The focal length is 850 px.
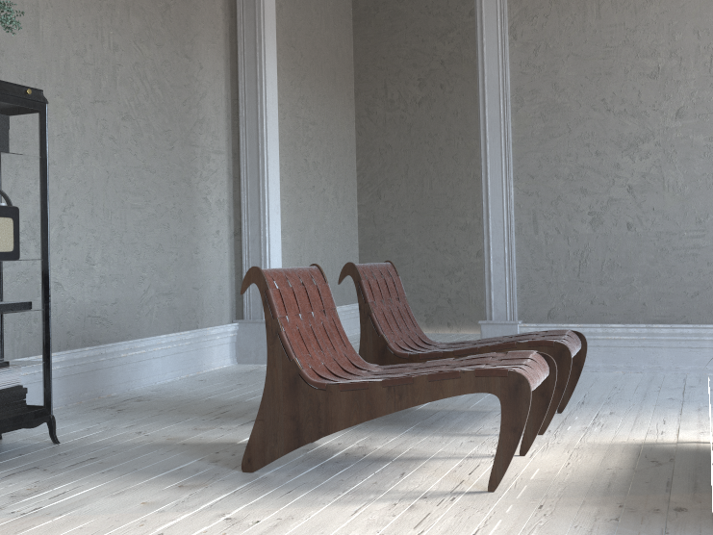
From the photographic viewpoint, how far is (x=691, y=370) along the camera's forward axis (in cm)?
497

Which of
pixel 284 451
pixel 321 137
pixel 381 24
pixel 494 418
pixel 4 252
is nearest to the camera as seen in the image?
pixel 284 451

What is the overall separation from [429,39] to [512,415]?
595 cm

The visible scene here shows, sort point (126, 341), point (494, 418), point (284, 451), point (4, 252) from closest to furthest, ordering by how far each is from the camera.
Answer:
point (284, 451), point (4, 252), point (494, 418), point (126, 341)

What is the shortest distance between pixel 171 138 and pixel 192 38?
0.76 metres

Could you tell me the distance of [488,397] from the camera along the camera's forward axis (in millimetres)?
4376

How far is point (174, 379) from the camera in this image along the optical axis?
17.5 feet

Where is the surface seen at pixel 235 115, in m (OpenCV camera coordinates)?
(-0.87, -1.09, 6.10)

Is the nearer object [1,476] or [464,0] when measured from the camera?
[1,476]

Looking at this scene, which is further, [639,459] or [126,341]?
[126,341]

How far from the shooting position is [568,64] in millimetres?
5207

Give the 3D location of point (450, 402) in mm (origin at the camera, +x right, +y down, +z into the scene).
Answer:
(471, 673, 4285)

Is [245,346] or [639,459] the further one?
[245,346]

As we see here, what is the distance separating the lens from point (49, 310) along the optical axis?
139 inches

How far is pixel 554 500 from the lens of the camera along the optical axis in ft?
8.39

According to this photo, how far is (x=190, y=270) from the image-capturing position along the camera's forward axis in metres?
5.60

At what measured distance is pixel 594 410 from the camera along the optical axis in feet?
13.0

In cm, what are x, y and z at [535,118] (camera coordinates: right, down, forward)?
(112, -93, 529)

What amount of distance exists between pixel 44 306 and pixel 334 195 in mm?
4498

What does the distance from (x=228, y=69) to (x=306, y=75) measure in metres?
1.32

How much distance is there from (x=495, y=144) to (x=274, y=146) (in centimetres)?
164

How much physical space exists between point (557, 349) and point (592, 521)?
1.14 m

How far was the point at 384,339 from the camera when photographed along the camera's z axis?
370 centimetres
